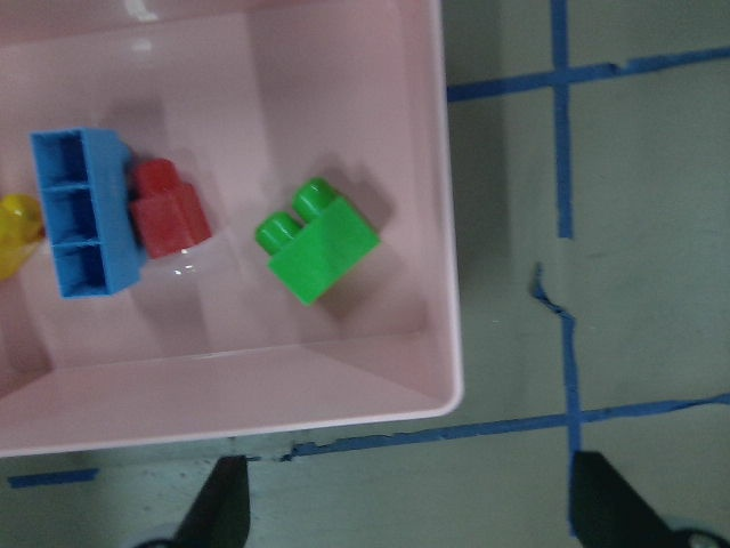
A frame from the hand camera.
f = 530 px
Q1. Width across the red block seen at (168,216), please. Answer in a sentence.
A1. A gripper closing on the red block seen at (168,216) needs an opening of about 4.0 centimeters.

